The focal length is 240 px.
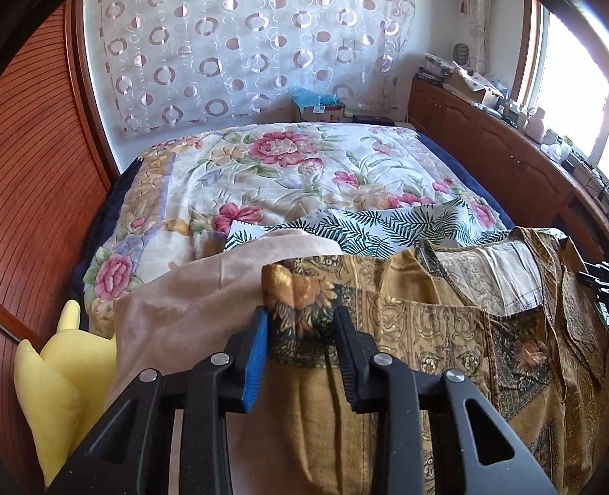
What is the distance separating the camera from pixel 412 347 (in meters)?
0.128

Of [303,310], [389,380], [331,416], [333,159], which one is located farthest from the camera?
[333,159]

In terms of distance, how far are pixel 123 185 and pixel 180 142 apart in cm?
30.3

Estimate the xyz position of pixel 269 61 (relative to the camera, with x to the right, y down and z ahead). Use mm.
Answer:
(-220, -1217, 1249)

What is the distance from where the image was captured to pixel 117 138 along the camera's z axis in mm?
1275

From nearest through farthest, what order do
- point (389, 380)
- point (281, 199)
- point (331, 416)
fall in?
point (389, 380)
point (331, 416)
point (281, 199)

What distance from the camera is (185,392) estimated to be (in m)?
0.063

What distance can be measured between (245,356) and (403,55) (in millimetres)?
2089

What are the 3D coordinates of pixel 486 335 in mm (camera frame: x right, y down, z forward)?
(137, 64, 136)

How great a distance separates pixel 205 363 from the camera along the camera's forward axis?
0.071 meters

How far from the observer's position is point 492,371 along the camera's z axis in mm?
118

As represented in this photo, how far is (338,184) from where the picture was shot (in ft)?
2.307

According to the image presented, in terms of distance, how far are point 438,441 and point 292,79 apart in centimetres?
180.0

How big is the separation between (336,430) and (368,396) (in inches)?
1.56

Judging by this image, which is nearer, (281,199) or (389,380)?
(389,380)

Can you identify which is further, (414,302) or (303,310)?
(414,302)

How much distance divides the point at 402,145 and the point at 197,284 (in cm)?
109.3

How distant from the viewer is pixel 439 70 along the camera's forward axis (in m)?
1.233

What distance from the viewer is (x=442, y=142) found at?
4.826 ft

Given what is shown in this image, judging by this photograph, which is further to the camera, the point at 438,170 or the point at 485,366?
the point at 438,170

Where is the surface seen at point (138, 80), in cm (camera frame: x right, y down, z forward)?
(-108.9, -111.4, 104.1)

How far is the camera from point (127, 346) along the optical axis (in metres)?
0.114
